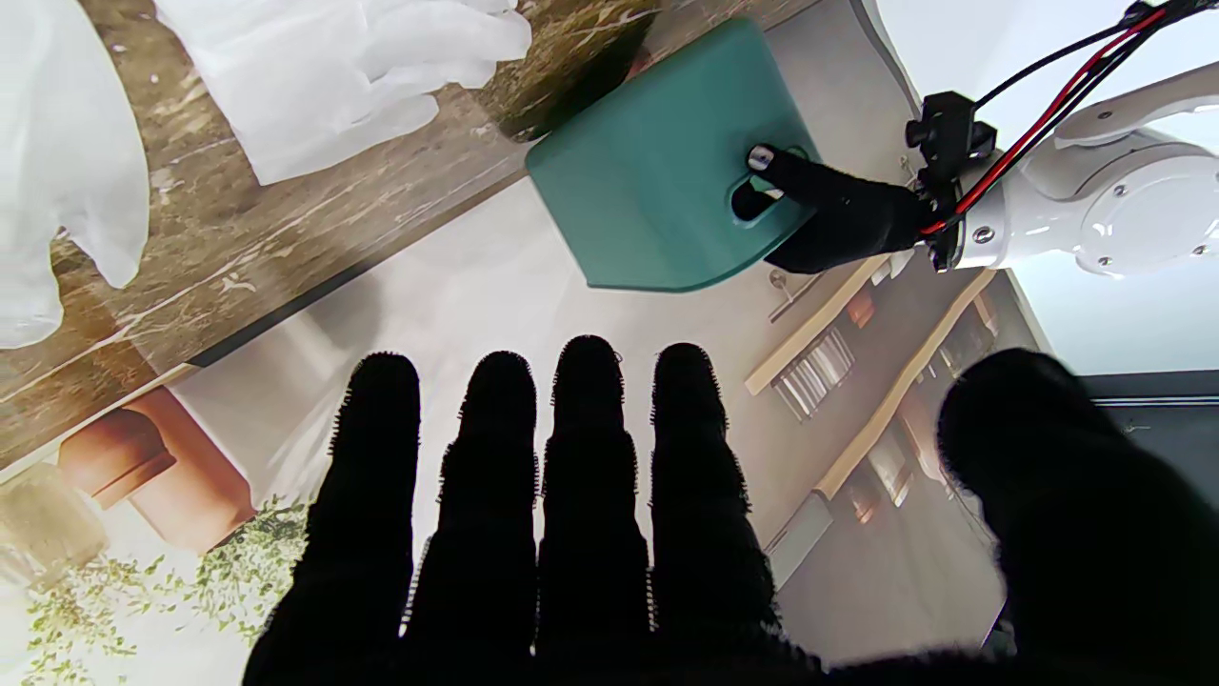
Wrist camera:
Length of the green container at 636,170? In inches, please. Reply in plain English.

I'd put the green container at 636,170 at 8.0 inches.

I'm curious how wide the green container at 636,170 is. In inches, please. Reply in plain English.

5.7 inches, roughly.

How far away from the viewer does the green container at 636,170 sit? In inches, please. Reply in plain English.

Somewhere near 13.8 inches.

